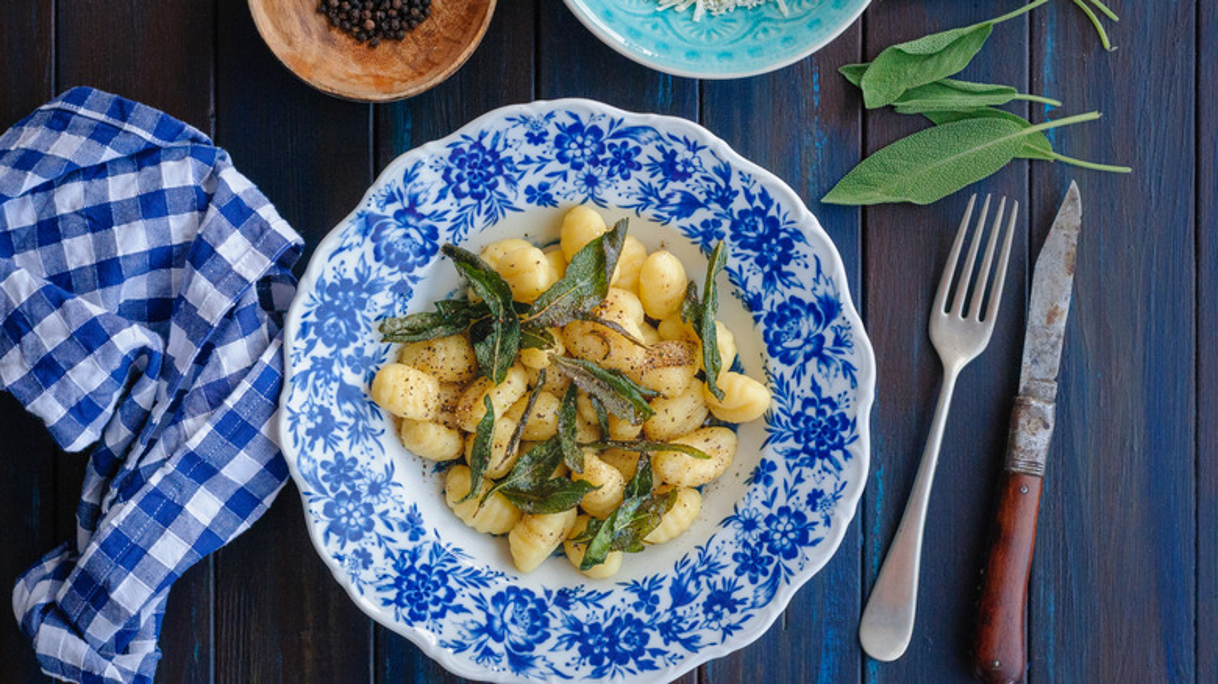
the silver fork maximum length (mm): 203
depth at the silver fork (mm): 548
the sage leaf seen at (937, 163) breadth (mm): 28
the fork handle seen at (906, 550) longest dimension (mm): 130
